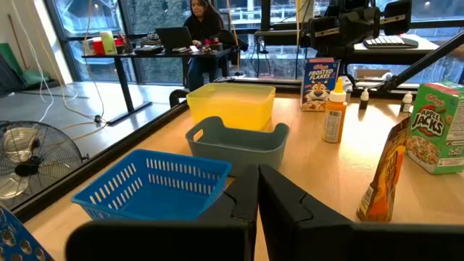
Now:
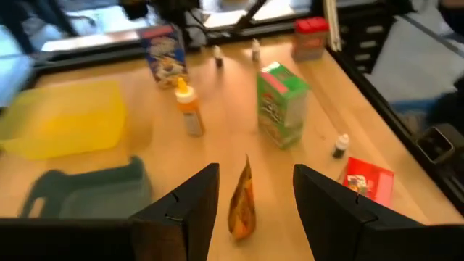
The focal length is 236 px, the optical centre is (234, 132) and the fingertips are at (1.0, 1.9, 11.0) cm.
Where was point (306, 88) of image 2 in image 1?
out of view
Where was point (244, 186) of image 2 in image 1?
[395, 149]
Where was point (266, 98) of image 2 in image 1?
[424, 111]
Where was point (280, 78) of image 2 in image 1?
[449, 86]
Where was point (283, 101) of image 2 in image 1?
[453, 102]
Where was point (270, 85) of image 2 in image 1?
[436, 91]
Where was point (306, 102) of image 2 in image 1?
out of view
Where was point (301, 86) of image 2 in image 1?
out of view
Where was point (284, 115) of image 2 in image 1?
[449, 122]
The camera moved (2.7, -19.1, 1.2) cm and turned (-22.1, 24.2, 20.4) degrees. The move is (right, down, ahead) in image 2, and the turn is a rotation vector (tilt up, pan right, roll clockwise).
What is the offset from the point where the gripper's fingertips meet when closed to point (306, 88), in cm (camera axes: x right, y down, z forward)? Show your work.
Same point in image 1: out of view, so can't triangulate
Depth ≈ 31.4 cm
Right of the camera ≈ 9.7 cm
Down from the camera ≈ -6.0 cm
From the fingertips = (right, down, depth) − fingertips = (9.7, -6.0, 31.4) − (1.0, 1.9, 11.0) = (8.7, -7.9, 20.4) cm
Between the fingers? no
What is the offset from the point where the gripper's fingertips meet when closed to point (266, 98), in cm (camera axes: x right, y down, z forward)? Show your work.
Same point in image 1: (424, 111)
Lens distortion: small
Corrected for the turn = (424, 111) rotated by (22.1, -24.2, -20.4) degrees = (280, -21)
Parallax in y = -21 − 98 = -119 px
Pixels from centre = -21 − 132 = -153 px
Depth = (focal length × move down − pixels from centre × move ahead) ÷ parallax = (236 × (-19.1) − (-153) × 1.2) ÷ (-119) = (-4507.6 − (-183.6)) ÷ (-119) = -4324 ÷ (-119) = 36.3 cm
Right of the camera ≈ 5.0 cm
Down from the camera ≈ -5.4 cm
From the fingertips = (right, down, depth) − fingertips = (5.0, -5.4, 36.3) − (1.0, 1.9, 11.0) = (4.0, -7.3, 25.3) cm
Between the fingers? no
